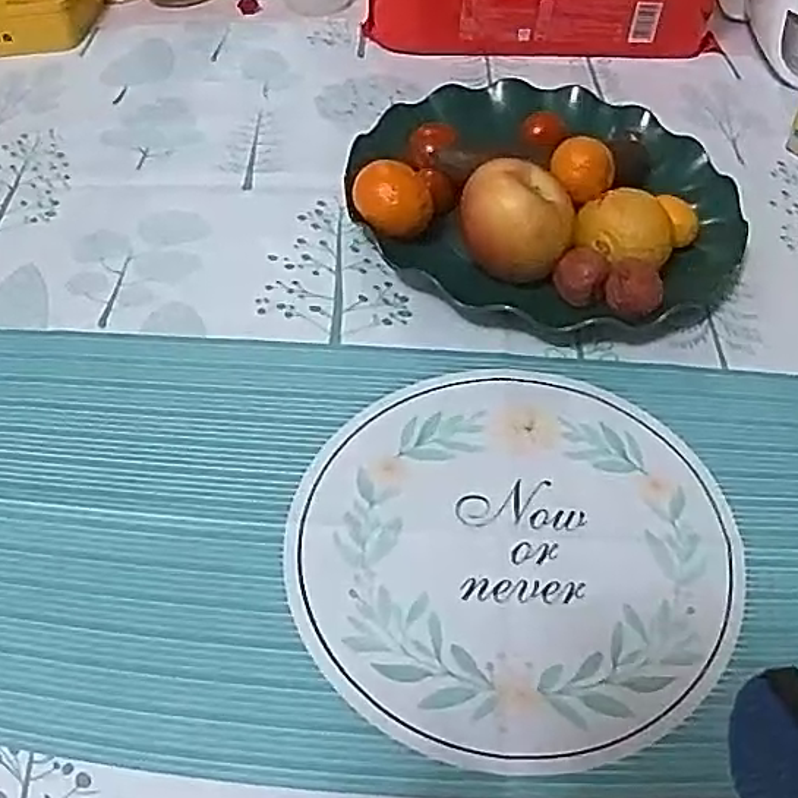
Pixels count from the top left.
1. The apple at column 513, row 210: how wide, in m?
Close to 0.062 metres.
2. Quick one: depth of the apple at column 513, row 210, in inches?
Maybe 17.4 inches.
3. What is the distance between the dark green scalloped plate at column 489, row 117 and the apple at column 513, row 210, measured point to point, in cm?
Around 16.4 centimetres.
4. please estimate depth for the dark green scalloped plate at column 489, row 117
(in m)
It's roughly 0.575 metres from the lens.
